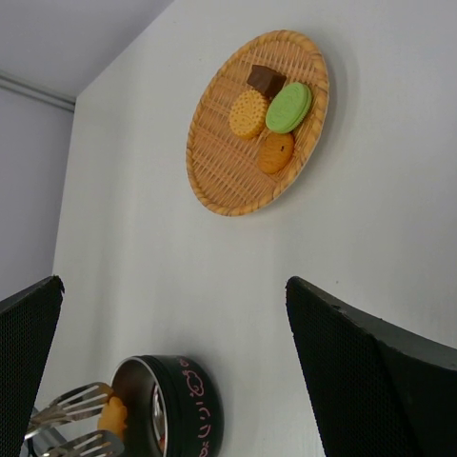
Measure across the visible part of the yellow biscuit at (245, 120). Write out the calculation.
Real size ≈ 4.8 cm
Endpoints: (242, 138), (252, 89)
Apparent size = sqrt((252 - 242)^2 + (138 - 89)^2) = 50 px
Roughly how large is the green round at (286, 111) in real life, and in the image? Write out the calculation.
Real size ≈ 4.4 cm
Endpoints: (276, 133), (301, 83)
Apparent size = sqrt((301 - 276)^2 + (133 - 83)^2) = 56 px
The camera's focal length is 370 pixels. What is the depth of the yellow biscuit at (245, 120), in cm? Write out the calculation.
Depth = focal length * real size / apparent size = 370 * 4.8 / 50 = 35.5 cm
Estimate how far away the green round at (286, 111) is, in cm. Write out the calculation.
Depth = focal length * real size / apparent size = 370 * 4.4 / 56 = 29.1 cm
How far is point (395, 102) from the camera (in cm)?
26.4
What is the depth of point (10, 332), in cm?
10.4
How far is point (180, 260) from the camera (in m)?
0.444
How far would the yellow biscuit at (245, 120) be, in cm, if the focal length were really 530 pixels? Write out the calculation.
Depth = focal length * real size / apparent size = 530 * 4.8 / 50 = 50.9 cm
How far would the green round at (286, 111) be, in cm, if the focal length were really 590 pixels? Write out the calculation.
Depth = focal length * real size / apparent size = 590 * 4.4 / 56 = 46.4 cm
